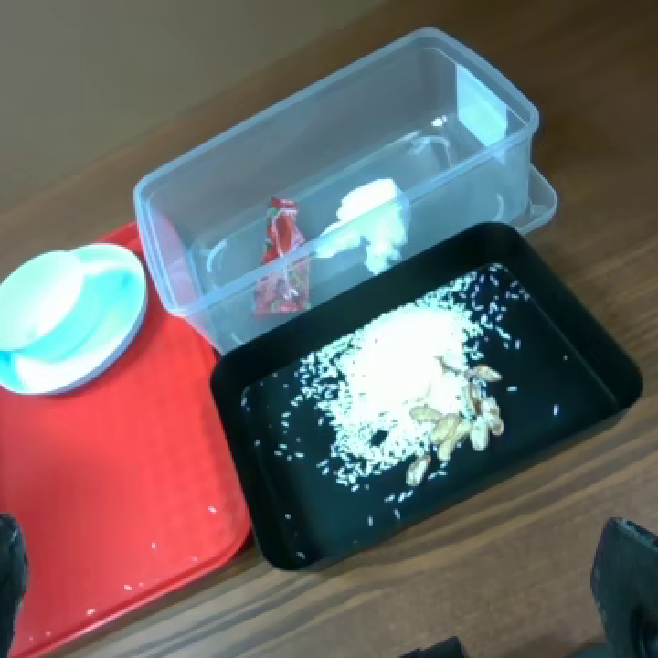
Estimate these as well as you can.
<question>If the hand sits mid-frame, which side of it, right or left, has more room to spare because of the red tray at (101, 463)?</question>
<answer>right</answer>
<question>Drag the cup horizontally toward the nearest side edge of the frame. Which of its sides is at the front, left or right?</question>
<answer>left</answer>
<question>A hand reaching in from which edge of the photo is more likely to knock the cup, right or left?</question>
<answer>left</answer>
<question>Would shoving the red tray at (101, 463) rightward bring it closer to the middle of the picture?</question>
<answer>yes</answer>
